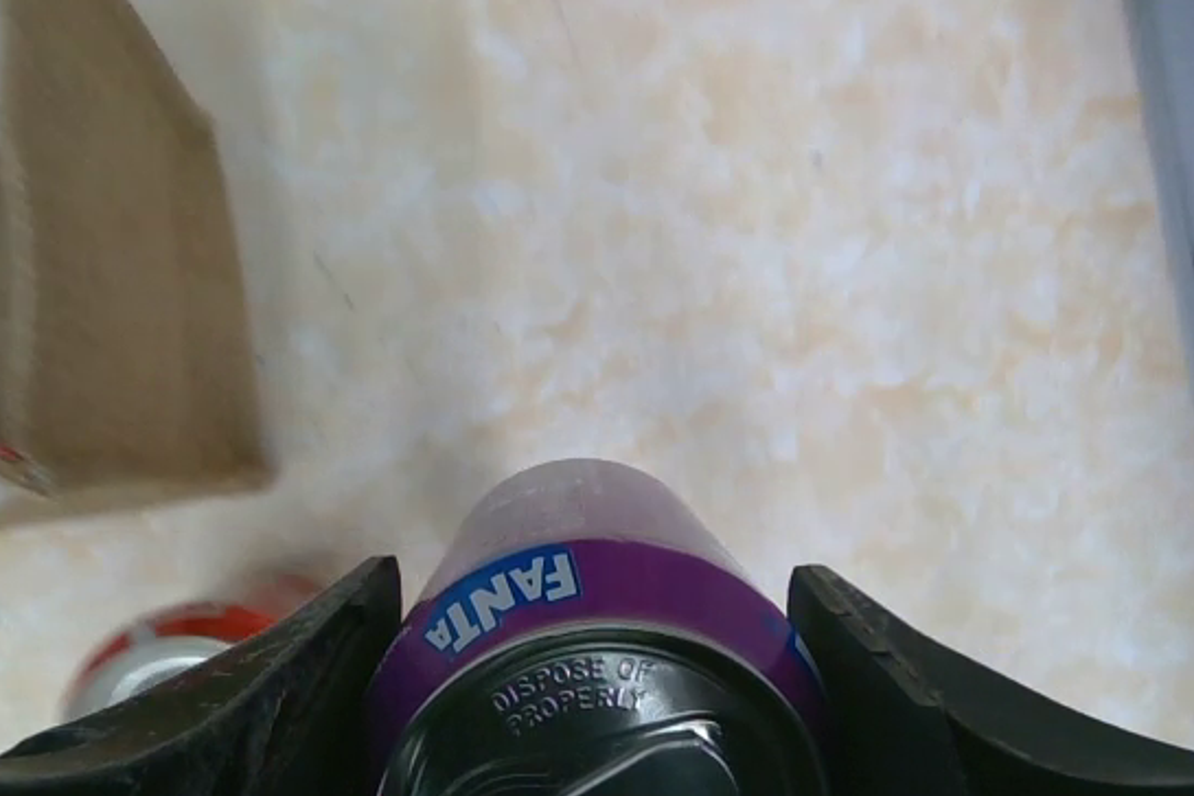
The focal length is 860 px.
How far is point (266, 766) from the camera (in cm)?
9.0
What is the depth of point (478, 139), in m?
0.328
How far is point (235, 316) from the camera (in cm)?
30.2
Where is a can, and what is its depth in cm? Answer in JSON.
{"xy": [597, 790], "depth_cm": 9.8}
